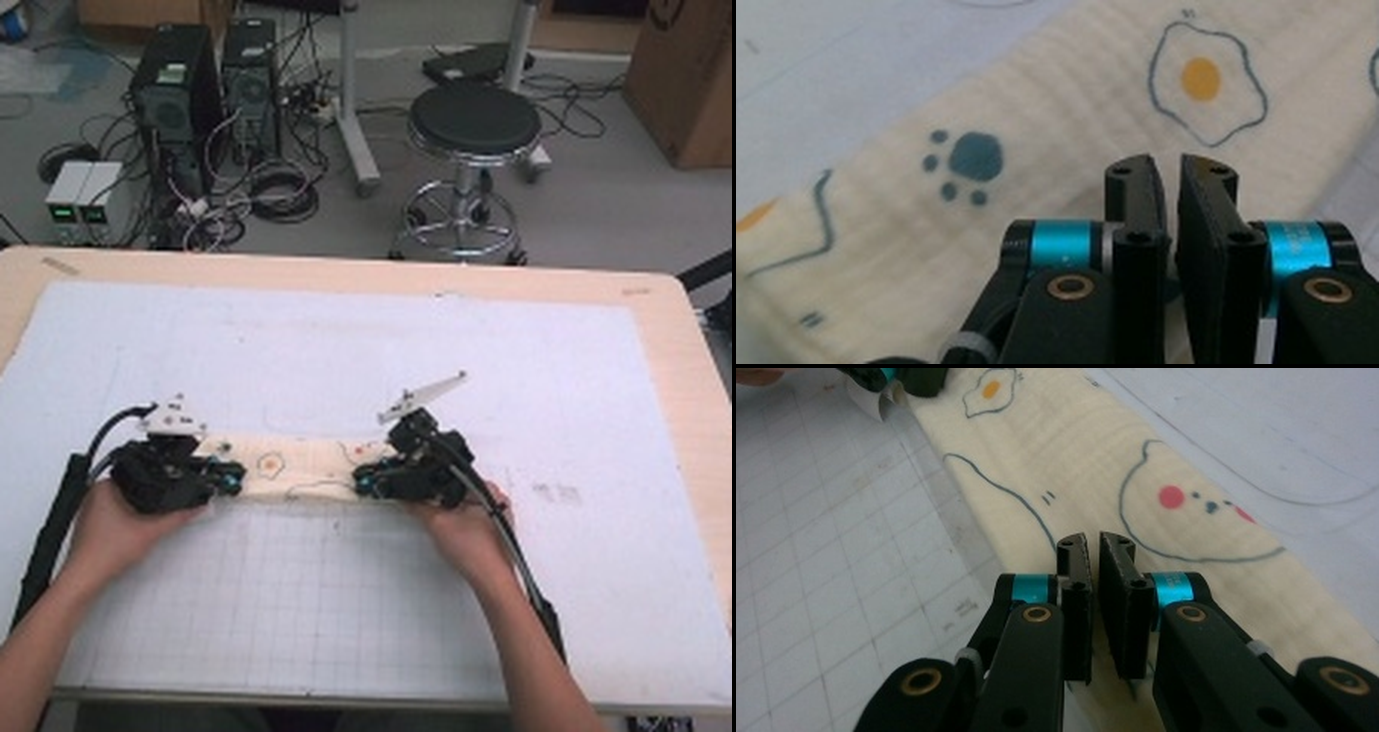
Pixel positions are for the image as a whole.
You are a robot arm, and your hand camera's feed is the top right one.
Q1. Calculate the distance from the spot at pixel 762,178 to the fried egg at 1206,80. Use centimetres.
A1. around 10 centimetres

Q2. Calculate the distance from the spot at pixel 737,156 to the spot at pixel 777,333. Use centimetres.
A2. around 6 centimetres

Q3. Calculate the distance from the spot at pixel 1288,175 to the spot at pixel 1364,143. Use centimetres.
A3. around 5 centimetres

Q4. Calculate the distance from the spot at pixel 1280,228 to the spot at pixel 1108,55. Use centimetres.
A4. around 6 centimetres

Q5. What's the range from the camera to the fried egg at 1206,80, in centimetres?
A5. around 12 centimetres

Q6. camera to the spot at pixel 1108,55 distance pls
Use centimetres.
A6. around 12 centimetres

